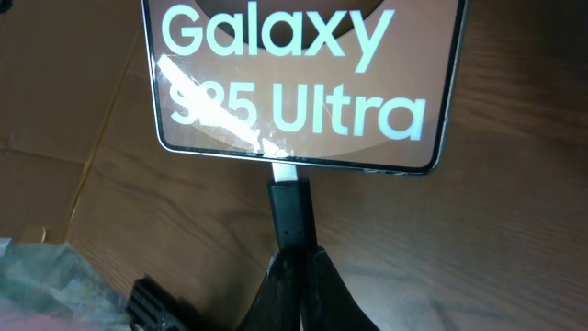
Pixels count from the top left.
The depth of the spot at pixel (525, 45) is 13 inches.
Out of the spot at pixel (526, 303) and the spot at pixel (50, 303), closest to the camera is the spot at pixel (526, 303).
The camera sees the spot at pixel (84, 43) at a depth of 28 inches.
